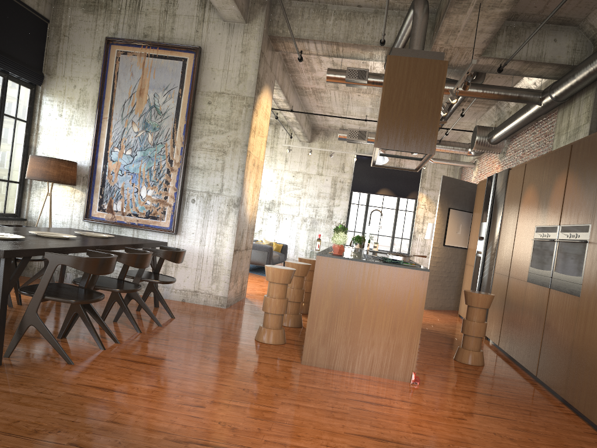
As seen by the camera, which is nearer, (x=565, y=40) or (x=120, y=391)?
(x=120, y=391)

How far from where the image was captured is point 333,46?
29.1ft

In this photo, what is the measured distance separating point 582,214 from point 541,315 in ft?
4.85

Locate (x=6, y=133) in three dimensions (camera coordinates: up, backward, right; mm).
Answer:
(1728, -8321, -4699)

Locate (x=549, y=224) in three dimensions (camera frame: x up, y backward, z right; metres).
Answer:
(0.21, -6.76, 3.28)

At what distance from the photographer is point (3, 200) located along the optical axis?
848 centimetres

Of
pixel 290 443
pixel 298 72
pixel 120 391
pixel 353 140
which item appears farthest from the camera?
pixel 353 140

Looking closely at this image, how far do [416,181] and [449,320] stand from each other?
9247 mm

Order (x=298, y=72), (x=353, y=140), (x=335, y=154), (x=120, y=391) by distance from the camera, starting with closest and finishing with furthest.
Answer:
(x=120, y=391) < (x=298, y=72) < (x=353, y=140) < (x=335, y=154)

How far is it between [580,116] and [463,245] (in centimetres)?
475

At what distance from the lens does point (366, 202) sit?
63.8 ft

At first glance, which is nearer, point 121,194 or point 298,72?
point 121,194

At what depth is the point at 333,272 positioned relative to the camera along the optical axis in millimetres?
5738

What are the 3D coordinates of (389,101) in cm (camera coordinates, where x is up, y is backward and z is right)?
(154, -570, 101)

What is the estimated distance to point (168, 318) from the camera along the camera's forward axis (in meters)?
7.23

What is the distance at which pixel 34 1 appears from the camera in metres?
8.37

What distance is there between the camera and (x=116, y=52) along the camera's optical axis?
341 inches

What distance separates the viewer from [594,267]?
5.32 m

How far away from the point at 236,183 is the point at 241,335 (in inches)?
111

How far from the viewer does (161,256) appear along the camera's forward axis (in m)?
6.62

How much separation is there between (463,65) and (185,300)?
20.4 feet

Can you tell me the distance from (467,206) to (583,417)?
7821mm

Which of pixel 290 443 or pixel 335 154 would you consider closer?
pixel 290 443
